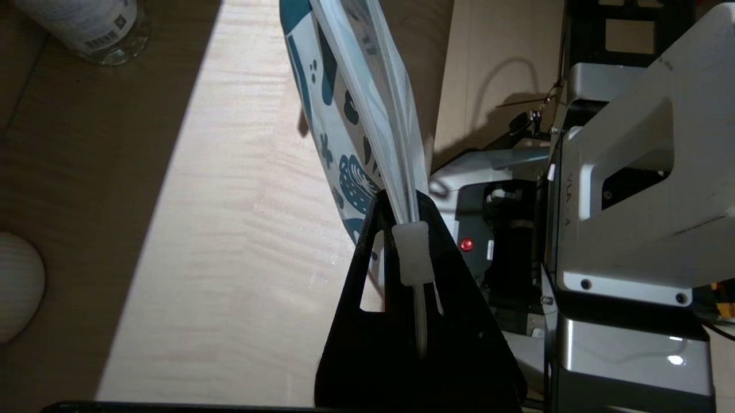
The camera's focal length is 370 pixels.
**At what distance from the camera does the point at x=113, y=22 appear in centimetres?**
approx. 29.2 cm

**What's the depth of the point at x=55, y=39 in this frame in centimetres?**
approx. 33.6 cm

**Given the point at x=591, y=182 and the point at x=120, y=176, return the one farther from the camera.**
the point at x=591, y=182

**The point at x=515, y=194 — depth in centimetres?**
approx. 88.6 cm

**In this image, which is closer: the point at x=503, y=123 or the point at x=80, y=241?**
the point at x=80, y=241

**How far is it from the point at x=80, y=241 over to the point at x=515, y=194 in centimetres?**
approx. 83.1 cm

